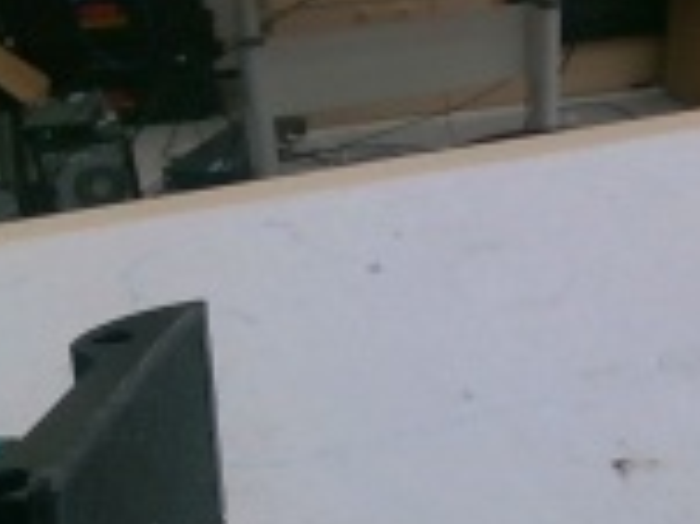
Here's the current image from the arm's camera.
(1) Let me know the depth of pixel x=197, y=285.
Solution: 0.406 meters.
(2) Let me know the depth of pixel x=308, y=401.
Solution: 0.322 meters.
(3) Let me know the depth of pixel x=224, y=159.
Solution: 2.420 meters.
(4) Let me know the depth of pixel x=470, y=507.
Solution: 0.266 meters.
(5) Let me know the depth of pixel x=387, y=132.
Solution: 2.574 meters.
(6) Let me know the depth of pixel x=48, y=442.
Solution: 0.077 meters.
